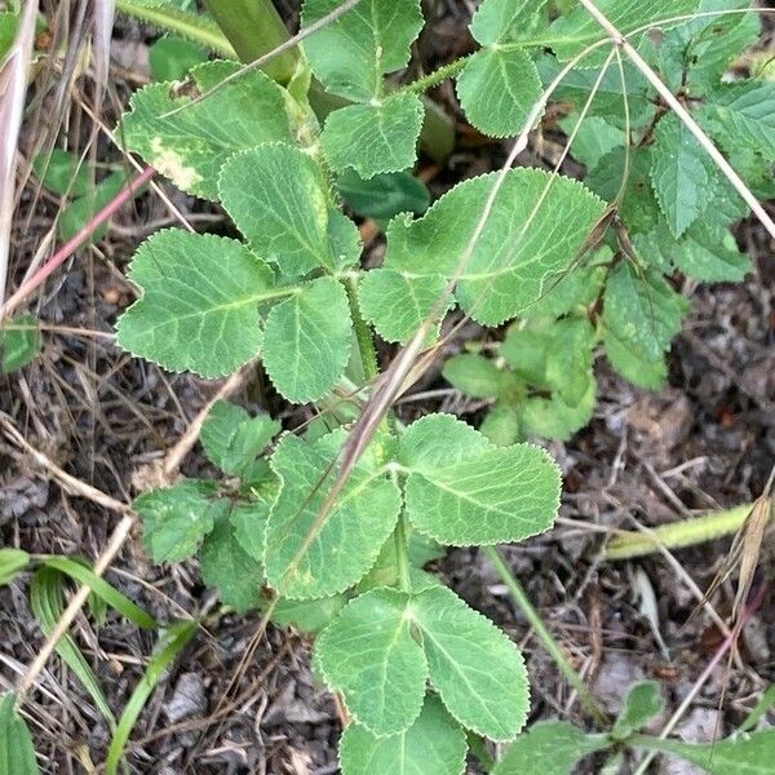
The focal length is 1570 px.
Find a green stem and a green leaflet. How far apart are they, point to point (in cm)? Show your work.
Green stem: at (545, 636), depth ≈ 47.4 cm
Green leaflet: at (499, 247), depth ≈ 35.8 cm
Difference across the image ≈ 10.9 cm
Depth difference = 47.4 - 35.8 = 11.6 cm
Total distance = √(difference across the image² + depth difference²) = √(10.9² + 11.6²) = 15.9 cm
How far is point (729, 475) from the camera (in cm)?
51.3
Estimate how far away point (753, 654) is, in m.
0.498
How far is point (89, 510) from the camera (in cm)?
51.7
